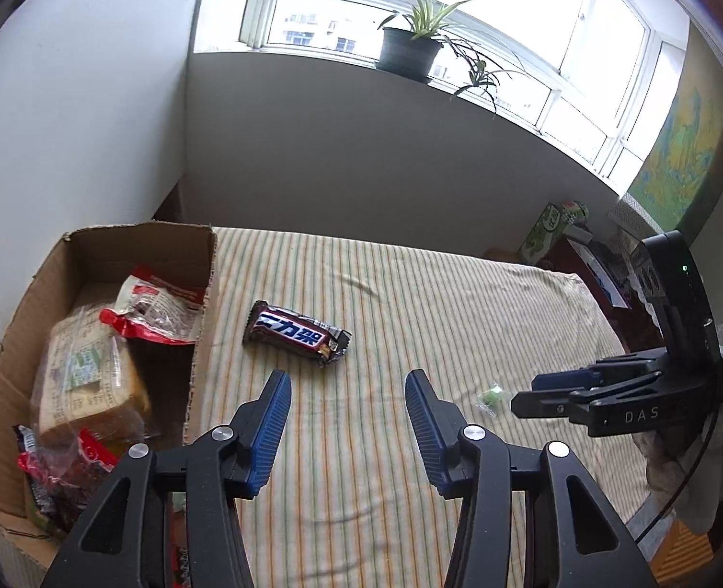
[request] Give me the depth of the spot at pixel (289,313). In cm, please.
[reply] The spot at pixel (289,313) sits about 23 centimetres away.
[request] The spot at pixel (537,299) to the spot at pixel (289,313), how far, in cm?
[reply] I get 35 centimetres.
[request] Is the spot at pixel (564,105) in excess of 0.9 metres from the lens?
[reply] yes
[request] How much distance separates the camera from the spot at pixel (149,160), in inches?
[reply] The depth is 16 inches.
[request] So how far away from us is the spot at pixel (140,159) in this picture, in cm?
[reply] Roughly 38 centimetres.
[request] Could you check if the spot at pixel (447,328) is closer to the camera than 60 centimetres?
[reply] yes
